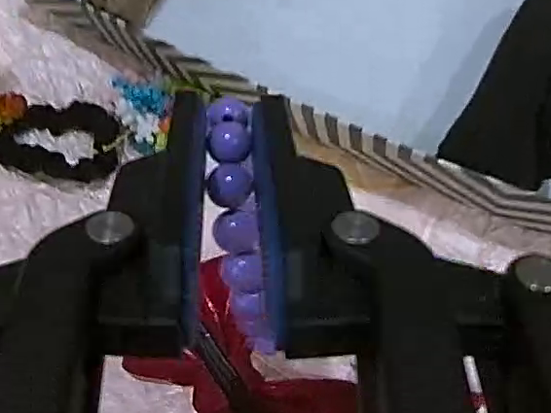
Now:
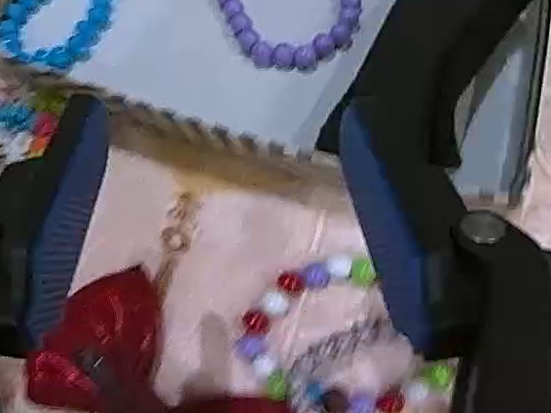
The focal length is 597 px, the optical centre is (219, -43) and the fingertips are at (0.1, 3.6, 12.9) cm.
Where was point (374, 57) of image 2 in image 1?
[490, 76]
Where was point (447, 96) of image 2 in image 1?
out of view
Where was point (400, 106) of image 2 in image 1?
[511, 126]
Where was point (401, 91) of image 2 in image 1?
[512, 112]
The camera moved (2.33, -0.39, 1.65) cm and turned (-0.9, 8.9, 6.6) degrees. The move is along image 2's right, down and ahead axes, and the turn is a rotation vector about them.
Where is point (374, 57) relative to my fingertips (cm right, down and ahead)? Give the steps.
Same point in image 1: (490, 76)
Lens distortion: too large to triangulate
Estimated depth ≈ 21.1 cm
Right of the camera ≈ 5.7 cm
Down from the camera ≈ 3.7 cm
Offset = (right, down, depth) - fingertips = (5.7, 3.7, 21.1) - (0.1, 3.6, 12.9) = (5.6, 0.1, 8.2) cm
Is that point where the fingertips would close? no
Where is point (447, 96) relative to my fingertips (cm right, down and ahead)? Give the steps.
Same point in image 1: out of view, so can't triangulate
Estimated depth ≈ 18.0 cm
Right of the camera ≈ 7.4 cm
Down from the camera ≈ 4.5 cm
Offset = (right, down, depth) - fingertips = (7.4, 4.5, 18.0) - (0.1, 3.6, 12.9) = (7.3, 0.9, 5.1) cm
Is that point where the fingertips would close? no
